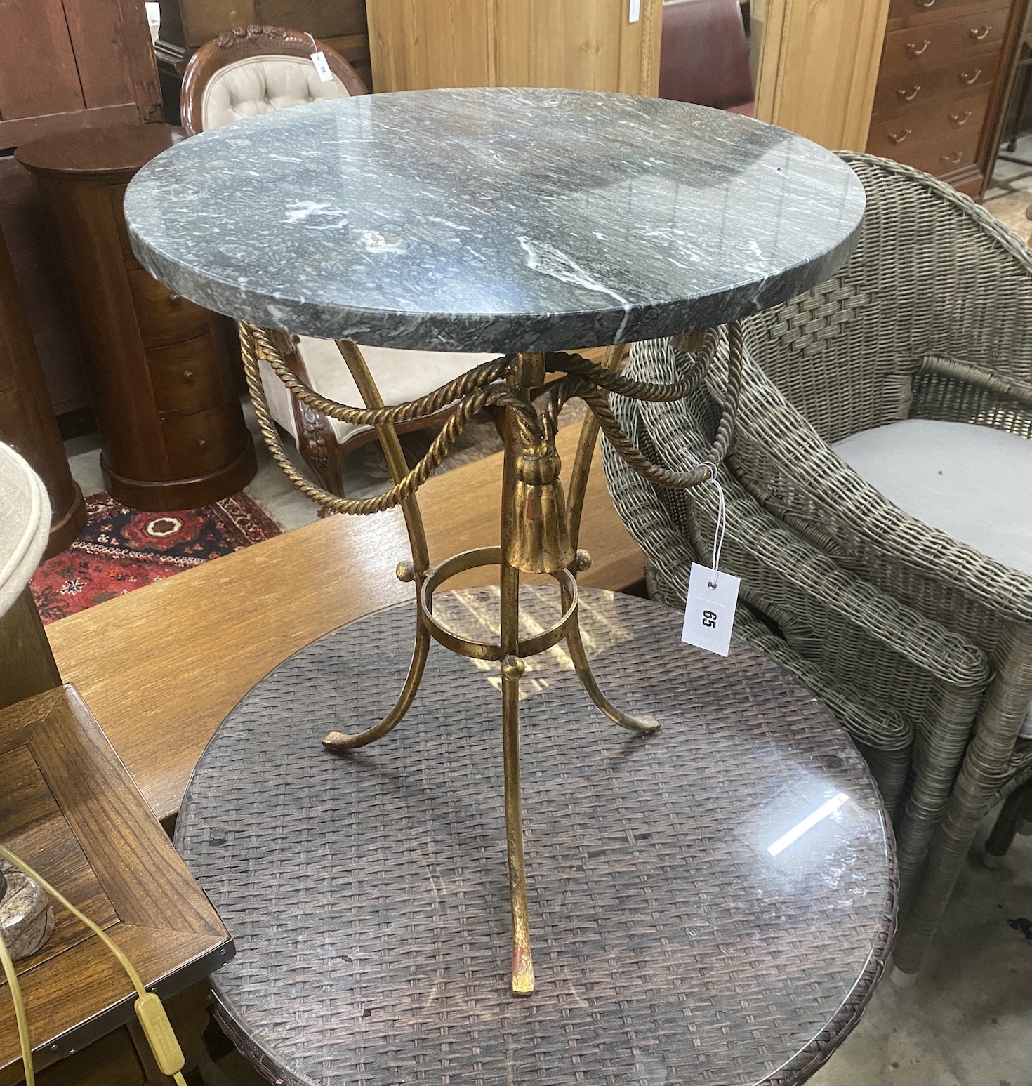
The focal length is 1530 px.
[INFO] depth at the round marble table top at (494, 218) (inches): 37.4
[INFO] sensor-to-gilt metal table base at (523, 519) distance (inches): 41.0
[INFO] the circular metal stretcher ring at (486, 645) distance from viewpoint (inches): 45.4
[INFO] distance camera to the white auction tag at (710, 609) (inches): 46.6
[INFO] Euclidean the white auction tag at (710, 609)–the gilt metal table base at (523, 519) (inches): 8.5
[INFO] depth order pixel (490, 884) vs pixel (974, 513) - farther: pixel (974, 513)
[INFO] real distance the round marble table top at (494, 218) to the metal tassel ornament at (539, 512) (inches): 7.9
